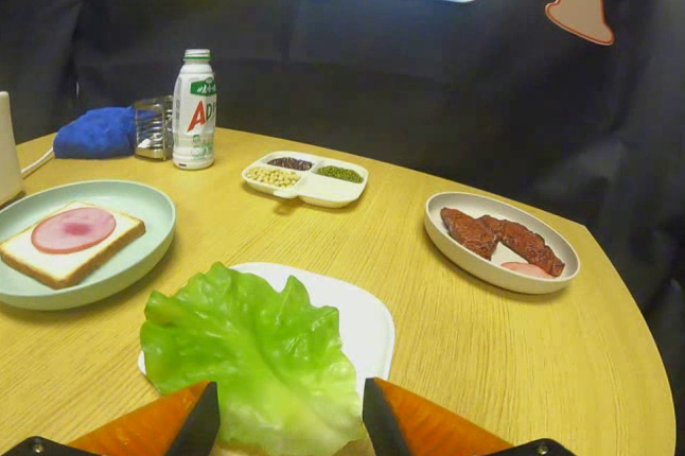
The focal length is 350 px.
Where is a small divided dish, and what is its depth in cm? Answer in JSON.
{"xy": [325, 191], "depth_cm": 43.0}
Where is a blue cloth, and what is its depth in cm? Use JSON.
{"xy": [93, 136], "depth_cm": 48.0}
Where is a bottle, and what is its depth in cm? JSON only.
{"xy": [192, 93], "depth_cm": 42.4}
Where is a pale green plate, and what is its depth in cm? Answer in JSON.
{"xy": [126, 196], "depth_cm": 34.7}
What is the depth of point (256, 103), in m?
0.67
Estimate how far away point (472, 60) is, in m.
0.45
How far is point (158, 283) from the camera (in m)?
0.26
